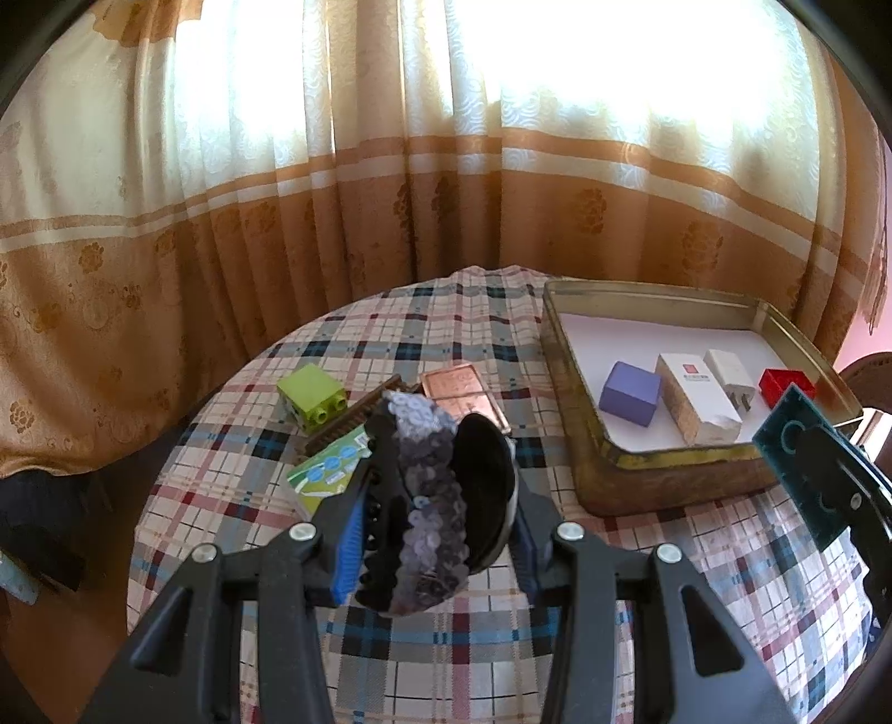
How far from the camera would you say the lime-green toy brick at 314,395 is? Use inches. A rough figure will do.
Approximately 8 in
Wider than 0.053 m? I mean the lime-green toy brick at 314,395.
Nope
